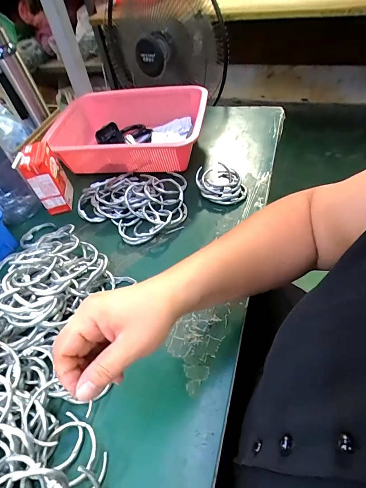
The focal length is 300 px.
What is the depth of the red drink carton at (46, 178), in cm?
52.8
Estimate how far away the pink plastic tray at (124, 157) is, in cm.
61.2
